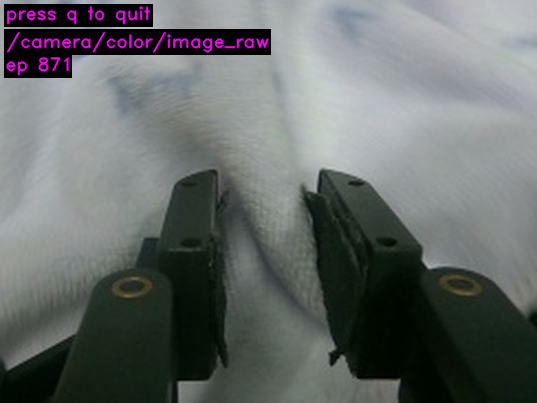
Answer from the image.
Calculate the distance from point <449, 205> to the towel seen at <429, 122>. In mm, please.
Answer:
About 28 millimetres.
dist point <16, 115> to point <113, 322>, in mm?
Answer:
About 102 millimetres.
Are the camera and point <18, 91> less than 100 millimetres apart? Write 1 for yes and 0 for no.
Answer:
0
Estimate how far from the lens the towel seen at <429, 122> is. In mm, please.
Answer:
About 144 millimetres.
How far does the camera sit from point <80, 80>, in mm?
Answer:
About 149 millimetres.
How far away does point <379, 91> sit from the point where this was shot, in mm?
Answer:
About 150 millimetres.
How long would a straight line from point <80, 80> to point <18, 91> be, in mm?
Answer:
About 19 millimetres.
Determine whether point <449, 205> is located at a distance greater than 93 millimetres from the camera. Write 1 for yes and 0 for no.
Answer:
1
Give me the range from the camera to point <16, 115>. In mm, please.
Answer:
About 141 millimetres.
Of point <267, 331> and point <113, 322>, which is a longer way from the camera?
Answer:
Point <267, 331>.
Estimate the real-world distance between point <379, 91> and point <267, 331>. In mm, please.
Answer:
About 81 millimetres.
